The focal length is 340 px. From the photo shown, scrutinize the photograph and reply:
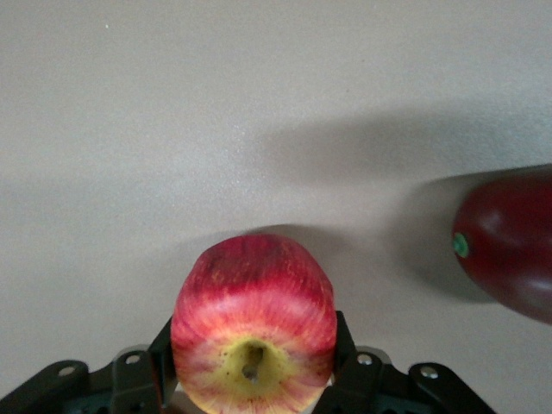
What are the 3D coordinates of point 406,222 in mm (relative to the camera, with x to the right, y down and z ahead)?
(63, 6, 166)

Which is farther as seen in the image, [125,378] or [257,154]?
[257,154]

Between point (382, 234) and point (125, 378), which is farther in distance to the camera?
point (382, 234)

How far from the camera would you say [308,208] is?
0.172m

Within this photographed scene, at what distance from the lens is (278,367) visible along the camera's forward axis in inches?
4.78

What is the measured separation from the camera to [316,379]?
0.397ft

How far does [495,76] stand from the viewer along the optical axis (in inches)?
5.92

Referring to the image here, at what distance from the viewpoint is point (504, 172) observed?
15.5 centimetres

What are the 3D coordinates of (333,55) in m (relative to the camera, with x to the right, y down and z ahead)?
(0.026, -0.074, 0.159)

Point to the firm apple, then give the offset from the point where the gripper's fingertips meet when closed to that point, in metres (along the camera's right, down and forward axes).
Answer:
(253, 323), offset (0.002, -0.024, -0.050)

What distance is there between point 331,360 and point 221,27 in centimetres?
16.0

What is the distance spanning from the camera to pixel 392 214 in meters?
0.166

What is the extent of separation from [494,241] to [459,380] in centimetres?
5.1

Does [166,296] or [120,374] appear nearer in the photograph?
[120,374]

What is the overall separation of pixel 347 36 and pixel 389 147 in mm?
56

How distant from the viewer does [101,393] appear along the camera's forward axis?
10.3cm

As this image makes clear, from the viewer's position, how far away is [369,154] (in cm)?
16.4

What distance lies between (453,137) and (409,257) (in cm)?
6.1
